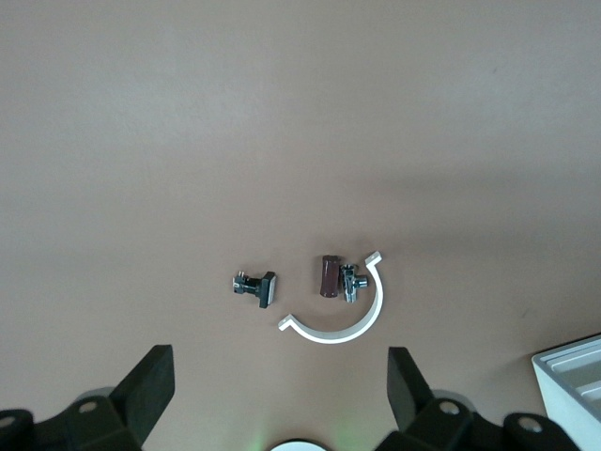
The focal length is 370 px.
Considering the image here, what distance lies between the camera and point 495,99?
0.510 m

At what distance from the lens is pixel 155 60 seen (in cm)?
50.3

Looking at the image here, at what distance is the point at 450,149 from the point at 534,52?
16.7 cm

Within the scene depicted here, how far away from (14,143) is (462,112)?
2.148 feet

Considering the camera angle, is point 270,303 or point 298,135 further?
point 270,303

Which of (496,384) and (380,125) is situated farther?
(496,384)

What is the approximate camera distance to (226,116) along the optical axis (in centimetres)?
52.1

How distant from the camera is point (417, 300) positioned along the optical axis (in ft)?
1.929

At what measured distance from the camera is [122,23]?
1.614 feet

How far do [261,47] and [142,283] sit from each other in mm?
404

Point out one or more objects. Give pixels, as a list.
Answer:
- white C-shaped ring [377,303]

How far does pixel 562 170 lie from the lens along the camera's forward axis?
534 mm

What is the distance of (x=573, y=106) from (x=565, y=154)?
0.218 ft

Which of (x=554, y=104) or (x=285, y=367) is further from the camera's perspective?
(x=285, y=367)

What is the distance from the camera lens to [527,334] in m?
0.602

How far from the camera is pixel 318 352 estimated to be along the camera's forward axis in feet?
2.013

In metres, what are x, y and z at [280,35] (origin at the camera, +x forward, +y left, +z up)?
(0.493, 0.032, 0.265)

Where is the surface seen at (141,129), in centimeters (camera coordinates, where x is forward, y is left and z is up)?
(52.7, 23.6, 14.6)
